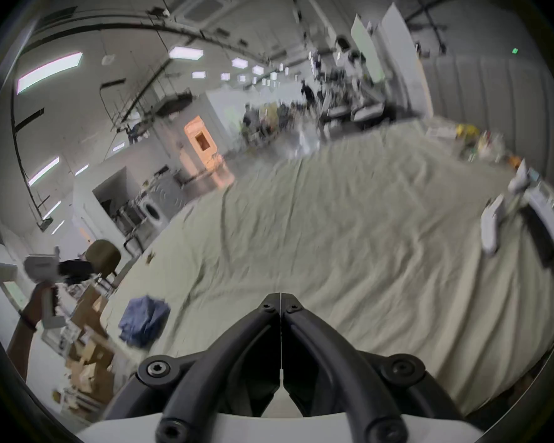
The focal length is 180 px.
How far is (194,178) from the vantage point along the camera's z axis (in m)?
7.009

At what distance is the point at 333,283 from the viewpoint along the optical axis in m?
0.306

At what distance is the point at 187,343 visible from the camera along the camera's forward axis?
1.044 feet

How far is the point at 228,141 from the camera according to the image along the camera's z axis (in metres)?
6.781

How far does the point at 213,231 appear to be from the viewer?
70.1cm

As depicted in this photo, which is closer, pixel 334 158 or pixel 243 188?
pixel 334 158

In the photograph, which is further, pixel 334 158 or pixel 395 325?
pixel 334 158

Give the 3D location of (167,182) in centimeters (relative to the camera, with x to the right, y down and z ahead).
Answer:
(-179.5, -63.7, 251.6)

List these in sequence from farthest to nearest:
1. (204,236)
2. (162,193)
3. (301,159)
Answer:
(162,193)
(301,159)
(204,236)

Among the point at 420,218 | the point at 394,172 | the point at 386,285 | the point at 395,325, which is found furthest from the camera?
the point at 394,172

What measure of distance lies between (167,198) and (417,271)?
305.5 centimetres

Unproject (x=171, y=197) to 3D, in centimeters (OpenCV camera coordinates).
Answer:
(-172.7, -38.7, 257.2)

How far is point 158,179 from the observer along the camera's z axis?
236.4 centimetres

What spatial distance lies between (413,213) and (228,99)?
8006 mm

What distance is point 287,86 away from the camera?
558.1cm

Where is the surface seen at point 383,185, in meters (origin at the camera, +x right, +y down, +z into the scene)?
(0.306, -0.101, 0.443)

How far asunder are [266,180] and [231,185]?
394 mm

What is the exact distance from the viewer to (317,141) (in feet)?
10.361

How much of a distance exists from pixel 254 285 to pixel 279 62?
7.905m

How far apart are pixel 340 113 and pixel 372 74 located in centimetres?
114.3

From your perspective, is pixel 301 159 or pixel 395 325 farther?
pixel 301 159

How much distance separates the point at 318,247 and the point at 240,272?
20.7 cm

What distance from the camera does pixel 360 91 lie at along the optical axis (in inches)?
80.39
